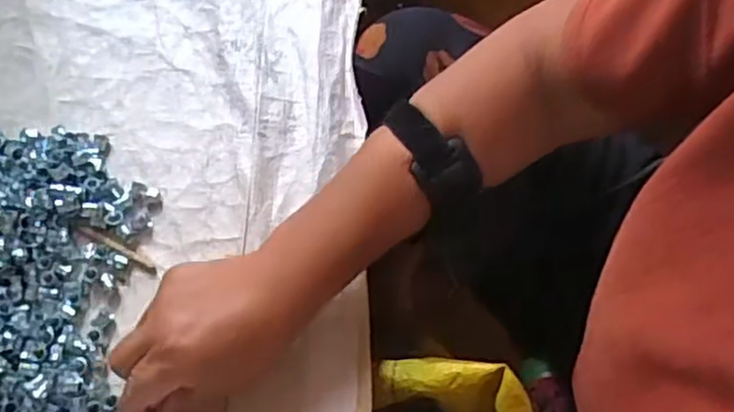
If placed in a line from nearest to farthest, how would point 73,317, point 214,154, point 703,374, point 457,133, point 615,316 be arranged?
point 703,374 < point 615,316 < point 457,133 < point 73,317 < point 214,154

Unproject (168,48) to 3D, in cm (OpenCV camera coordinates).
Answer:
(-16.0, -12.7, 54.7)

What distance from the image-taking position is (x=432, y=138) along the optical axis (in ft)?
1.32

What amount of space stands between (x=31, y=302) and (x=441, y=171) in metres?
0.28

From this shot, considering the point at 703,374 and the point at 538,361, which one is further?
the point at 538,361

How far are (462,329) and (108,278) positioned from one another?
54.2 centimetres

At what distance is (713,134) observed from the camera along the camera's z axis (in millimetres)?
275

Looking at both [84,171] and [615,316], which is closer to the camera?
[615,316]

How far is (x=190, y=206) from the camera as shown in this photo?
19.24 inches

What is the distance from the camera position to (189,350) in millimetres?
368

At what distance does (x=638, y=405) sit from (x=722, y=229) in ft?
0.33

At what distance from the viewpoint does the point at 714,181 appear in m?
0.28

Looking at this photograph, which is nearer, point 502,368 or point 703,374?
point 703,374

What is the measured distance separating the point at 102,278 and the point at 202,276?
0.333 feet

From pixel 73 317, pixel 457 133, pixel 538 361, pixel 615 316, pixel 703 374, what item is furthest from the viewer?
pixel 538 361

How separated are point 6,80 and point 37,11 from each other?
0.222 feet

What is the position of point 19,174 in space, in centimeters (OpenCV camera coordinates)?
(-24.6, -2.2, 48.2)

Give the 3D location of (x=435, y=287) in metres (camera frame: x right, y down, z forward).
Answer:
(0.089, 0.106, 0.879)

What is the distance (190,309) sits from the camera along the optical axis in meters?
0.39

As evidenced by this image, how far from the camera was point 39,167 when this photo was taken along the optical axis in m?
0.48

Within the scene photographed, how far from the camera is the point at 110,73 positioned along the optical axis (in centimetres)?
53.8

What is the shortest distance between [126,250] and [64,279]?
0.04 metres

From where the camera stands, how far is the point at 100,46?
1.797 ft
